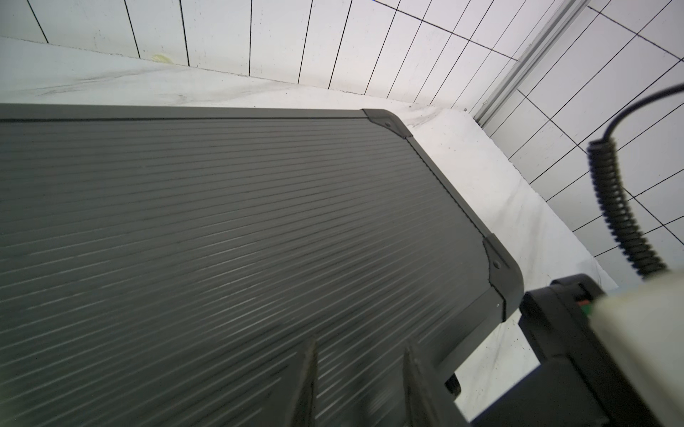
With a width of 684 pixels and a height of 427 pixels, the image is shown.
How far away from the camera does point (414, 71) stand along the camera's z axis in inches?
19.29

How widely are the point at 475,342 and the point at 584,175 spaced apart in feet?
1.929

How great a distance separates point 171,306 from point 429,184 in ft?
0.598

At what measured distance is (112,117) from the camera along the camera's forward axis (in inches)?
5.20

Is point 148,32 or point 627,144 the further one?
point 627,144

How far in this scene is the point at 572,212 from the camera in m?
0.526

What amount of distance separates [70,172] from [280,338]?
0.121 m

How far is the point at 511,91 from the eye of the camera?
608 millimetres

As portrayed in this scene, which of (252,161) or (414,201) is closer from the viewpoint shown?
(252,161)

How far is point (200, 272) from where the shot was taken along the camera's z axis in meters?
0.102

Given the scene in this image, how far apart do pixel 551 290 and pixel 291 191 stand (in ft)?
0.462

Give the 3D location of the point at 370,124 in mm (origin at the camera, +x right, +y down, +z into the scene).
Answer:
(19, -76, 215)

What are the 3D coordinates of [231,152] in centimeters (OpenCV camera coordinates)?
(-7.1, -3.4, 14.2)

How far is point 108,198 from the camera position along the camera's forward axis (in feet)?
0.355

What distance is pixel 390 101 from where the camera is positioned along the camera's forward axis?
49.4cm

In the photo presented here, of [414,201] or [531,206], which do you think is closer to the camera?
[414,201]

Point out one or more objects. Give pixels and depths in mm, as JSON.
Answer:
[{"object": "poker set case", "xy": [222, 221], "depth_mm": 118}]

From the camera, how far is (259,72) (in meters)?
0.373
